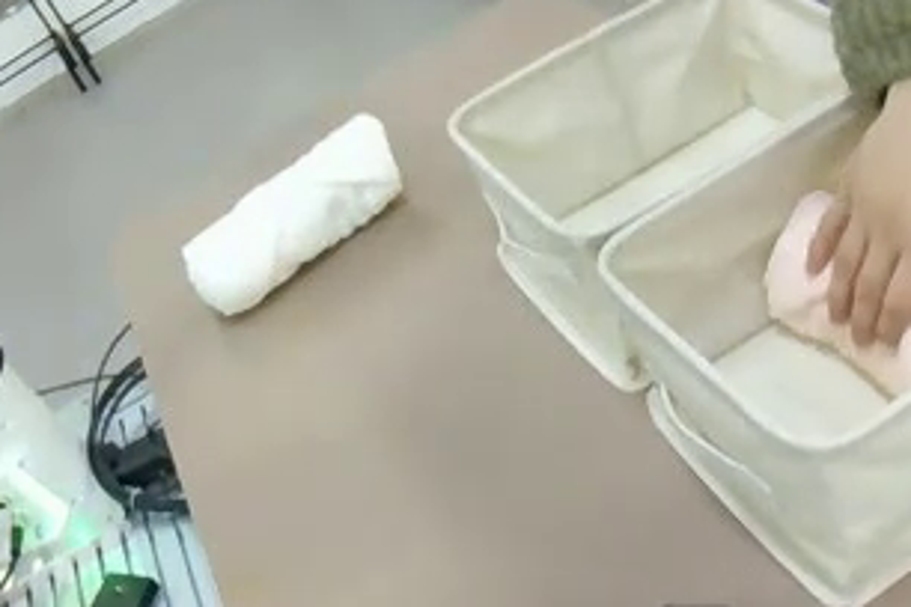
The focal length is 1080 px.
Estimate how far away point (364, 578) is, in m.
0.720
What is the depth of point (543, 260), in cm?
74.8
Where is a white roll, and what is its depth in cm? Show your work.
Location: (340, 185)
Edge pixels: (195, 291), (389, 147)
Apparent span = √((389 - 195)² + (291 - 147)²) = 242 px
Physical span ≈ 21.6 cm
Depth = focal length × physical span / apparent span = 1080 × 21.6 / 242 = 96.4 cm
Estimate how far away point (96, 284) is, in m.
2.960
